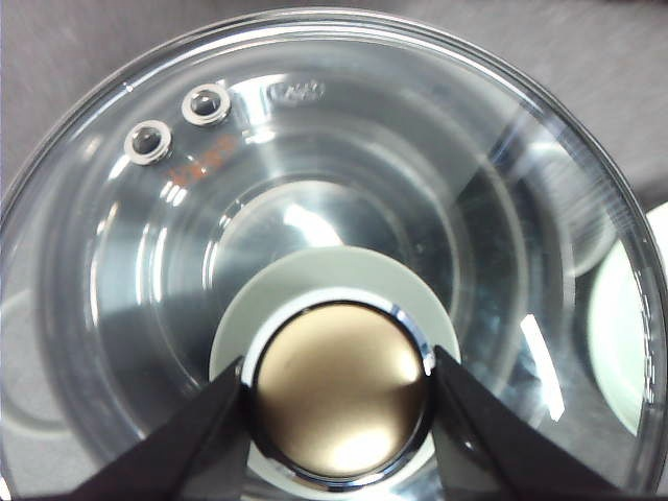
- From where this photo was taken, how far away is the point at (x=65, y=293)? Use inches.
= 7.5
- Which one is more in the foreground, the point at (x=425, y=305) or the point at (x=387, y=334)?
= point at (x=387, y=334)
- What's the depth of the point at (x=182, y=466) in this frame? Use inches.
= 3.1
